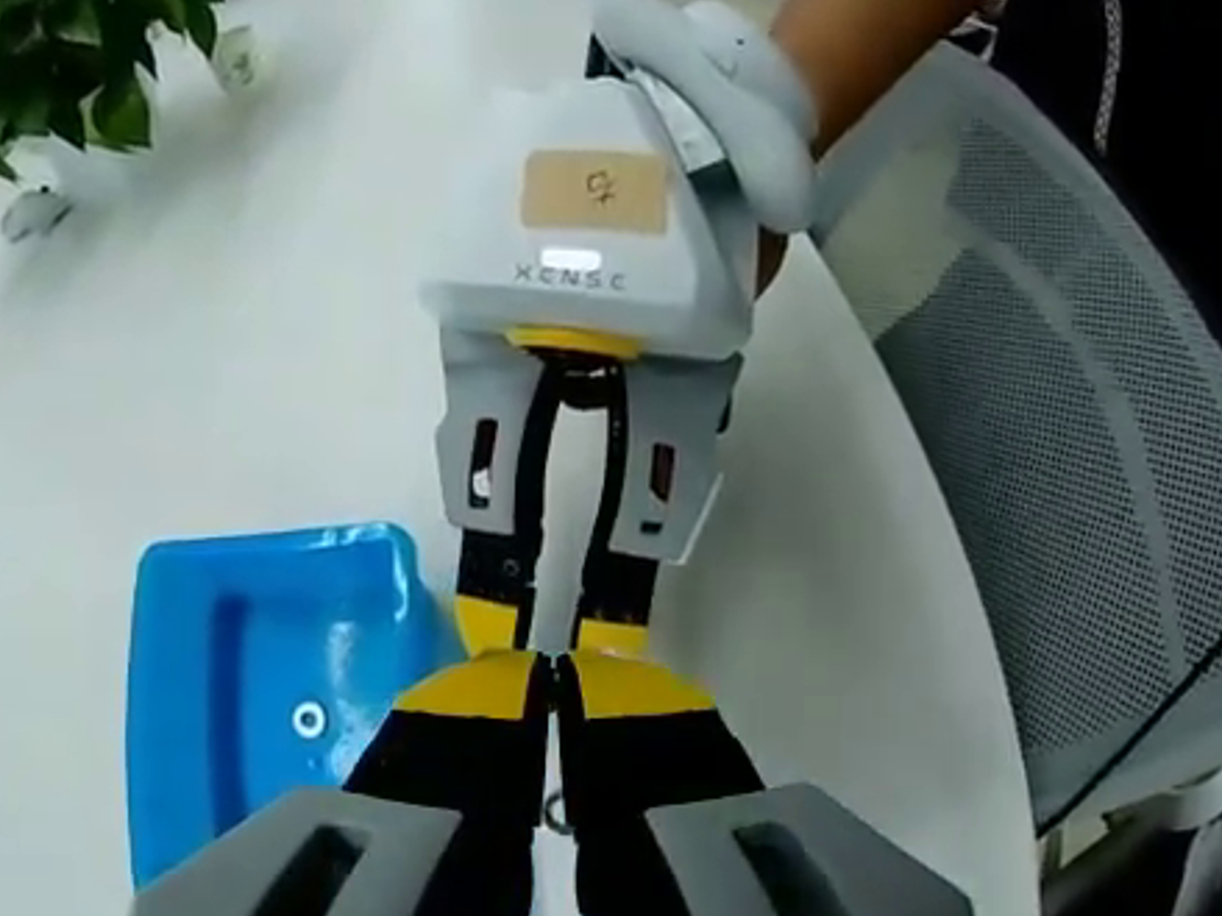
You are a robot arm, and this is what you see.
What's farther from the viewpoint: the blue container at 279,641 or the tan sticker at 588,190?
the blue container
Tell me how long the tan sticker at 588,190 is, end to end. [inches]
1.0in
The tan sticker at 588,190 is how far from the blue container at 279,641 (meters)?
0.226m
